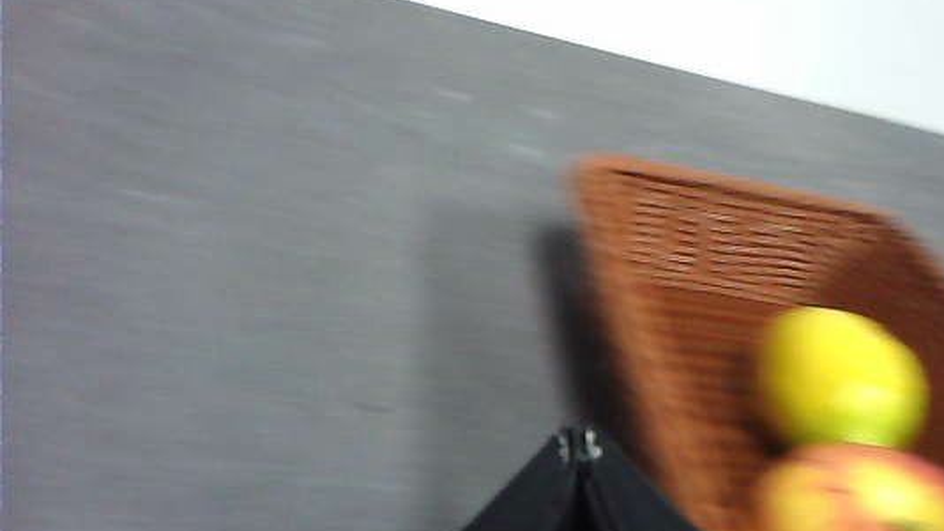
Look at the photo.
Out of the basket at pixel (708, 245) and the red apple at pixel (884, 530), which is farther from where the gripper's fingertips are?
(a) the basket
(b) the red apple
(a)
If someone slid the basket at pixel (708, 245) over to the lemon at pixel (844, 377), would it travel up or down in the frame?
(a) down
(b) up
(a)
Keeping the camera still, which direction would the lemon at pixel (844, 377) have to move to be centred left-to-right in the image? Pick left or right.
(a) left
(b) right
(a)
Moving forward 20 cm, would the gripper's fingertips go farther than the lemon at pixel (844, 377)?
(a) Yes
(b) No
(a)
